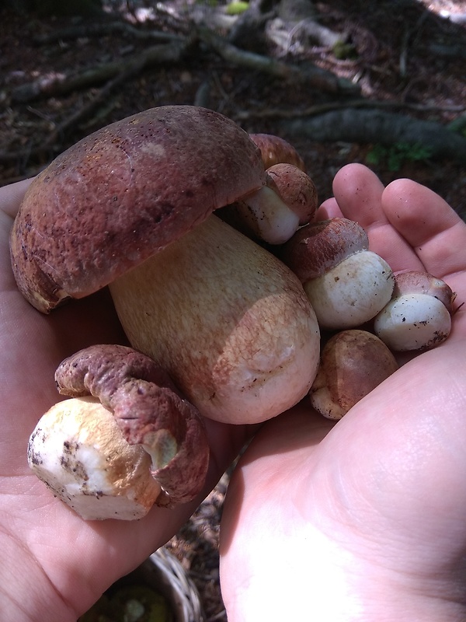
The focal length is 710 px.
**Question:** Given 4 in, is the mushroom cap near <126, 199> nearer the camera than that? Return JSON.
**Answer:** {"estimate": false}

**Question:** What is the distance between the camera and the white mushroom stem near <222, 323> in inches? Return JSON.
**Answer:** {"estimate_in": 8.9}

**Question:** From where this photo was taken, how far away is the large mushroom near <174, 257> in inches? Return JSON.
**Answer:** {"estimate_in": 9.2}

